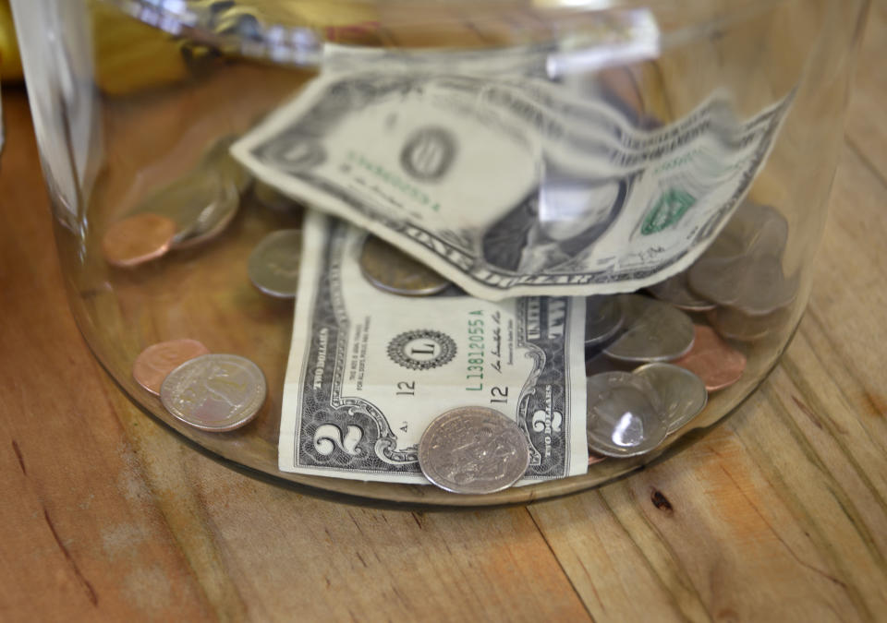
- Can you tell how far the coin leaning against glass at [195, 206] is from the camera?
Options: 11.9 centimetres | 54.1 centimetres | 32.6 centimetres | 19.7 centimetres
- 32.6 centimetres
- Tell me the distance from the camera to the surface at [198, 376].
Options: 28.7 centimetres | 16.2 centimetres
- 28.7 centimetres
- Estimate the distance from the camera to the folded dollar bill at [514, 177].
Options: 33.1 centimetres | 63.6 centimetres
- 33.1 centimetres
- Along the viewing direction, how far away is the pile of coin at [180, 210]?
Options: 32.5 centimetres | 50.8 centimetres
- 32.5 centimetres
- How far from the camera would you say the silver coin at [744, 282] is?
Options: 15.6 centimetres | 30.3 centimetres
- 30.3 centimetres
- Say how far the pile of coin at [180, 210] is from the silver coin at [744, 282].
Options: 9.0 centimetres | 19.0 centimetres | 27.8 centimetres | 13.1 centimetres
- 13.1 centimetres
